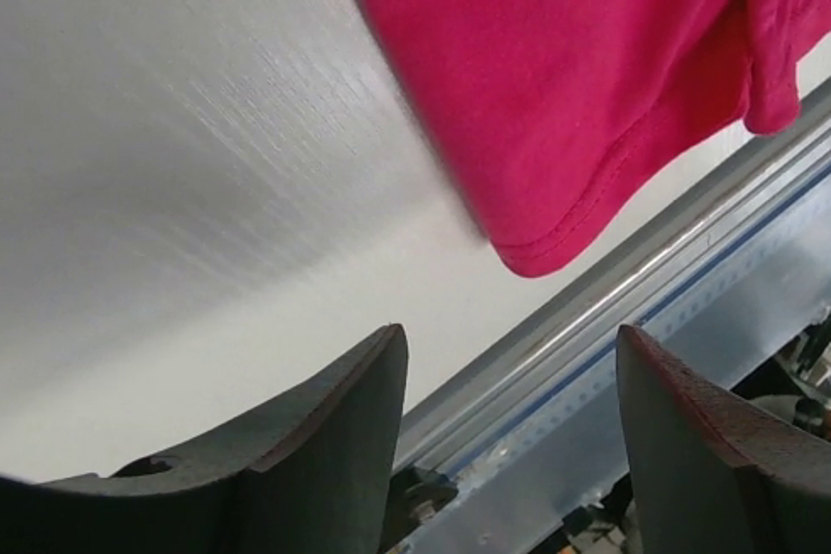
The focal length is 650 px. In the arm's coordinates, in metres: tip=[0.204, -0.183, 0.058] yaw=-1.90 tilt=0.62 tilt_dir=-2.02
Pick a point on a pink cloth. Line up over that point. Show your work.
Pink cloth: at (581, 9)
Where the gripper would land: (390, 223)
Gap right in the image ≈ 0.050 m
Gap up in the image ≈ 0.051 m
Image right, in the arm's axes = (cos(yaw), sin(yaw)) = (cos(-1.90), sin(-1.90)) = (-0.323, -0.946)
Image up, in the arm's axes = (-sin(yaw), cos(yaw)) = (0.946, -0.323)
Move = gap right × image right + gap up × image up = 0.050 × (-0.323, -0.946) + 0.051 × (0.946, -0.323) = (0.032, -0.064) m
New position = tip + move = (0.204, -0.183) + (0.032, -0.064) = (0.236, -0.247) m
Length of the move = √(0.032² + (-0.064)²) = 0.072 m
Lined up to begin with (within 0.02 m)? 0.072 ≥ 0.02, so no
